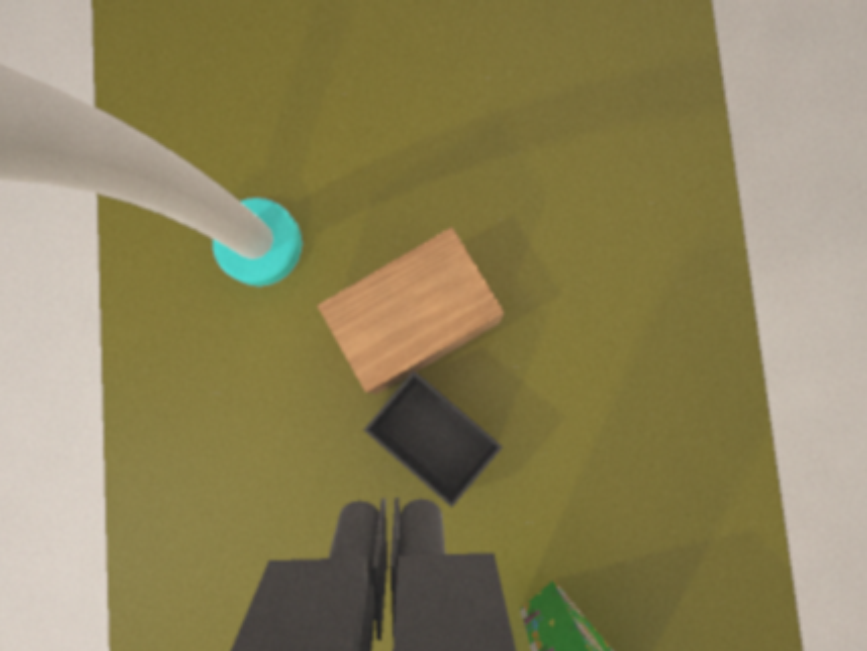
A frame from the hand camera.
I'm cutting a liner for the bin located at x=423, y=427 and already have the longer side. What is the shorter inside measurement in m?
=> Around 0.065 m.
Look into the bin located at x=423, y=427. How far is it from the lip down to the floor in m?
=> Around 0.062 m.
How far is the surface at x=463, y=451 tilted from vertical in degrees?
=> Around 90°.
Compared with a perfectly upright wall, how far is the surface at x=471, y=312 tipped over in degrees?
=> Around 90°.
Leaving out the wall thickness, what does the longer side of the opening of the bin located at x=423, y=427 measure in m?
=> Around 0.100 m.
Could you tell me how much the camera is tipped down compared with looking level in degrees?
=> Around 80°.
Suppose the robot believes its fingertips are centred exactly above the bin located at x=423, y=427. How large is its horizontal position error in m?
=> Around 0.011 m.
